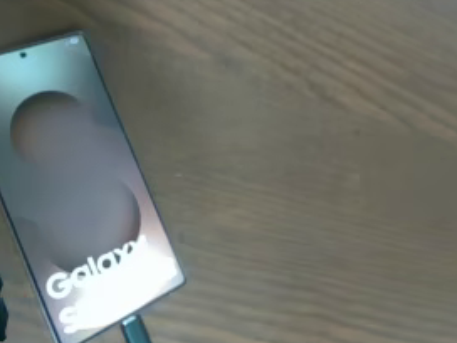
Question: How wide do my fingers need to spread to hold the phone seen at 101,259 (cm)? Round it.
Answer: I'd say 7 centimeters.

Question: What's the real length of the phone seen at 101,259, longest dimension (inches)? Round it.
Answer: It's about 6 inches long.

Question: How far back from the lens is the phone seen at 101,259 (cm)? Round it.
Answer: I'd say 30 centimeters.

